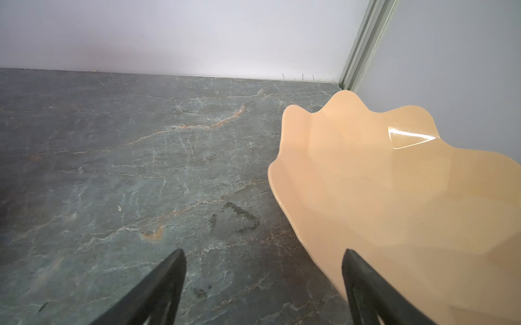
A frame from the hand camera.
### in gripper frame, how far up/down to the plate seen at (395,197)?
Shift 2.0 inches down.

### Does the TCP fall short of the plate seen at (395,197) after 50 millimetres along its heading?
yep

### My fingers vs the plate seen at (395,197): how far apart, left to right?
Should be 6.2 inches to the right.

